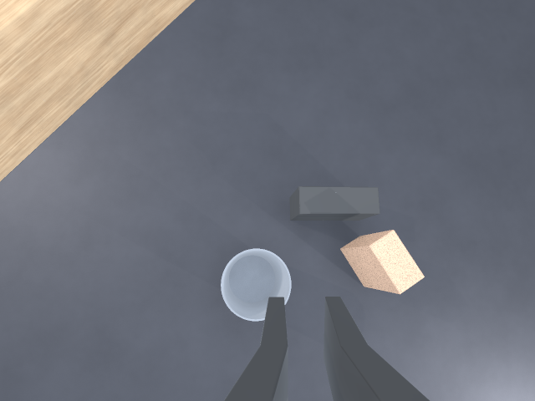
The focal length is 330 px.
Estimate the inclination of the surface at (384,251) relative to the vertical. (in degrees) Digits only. 90
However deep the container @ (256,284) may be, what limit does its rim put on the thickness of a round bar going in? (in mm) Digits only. 59
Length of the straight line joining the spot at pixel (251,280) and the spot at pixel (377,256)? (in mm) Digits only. 143
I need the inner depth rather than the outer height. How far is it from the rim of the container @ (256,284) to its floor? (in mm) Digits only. 85
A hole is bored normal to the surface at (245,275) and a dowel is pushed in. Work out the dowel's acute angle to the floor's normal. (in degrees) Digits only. 0
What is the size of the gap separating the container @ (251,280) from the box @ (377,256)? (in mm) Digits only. 80
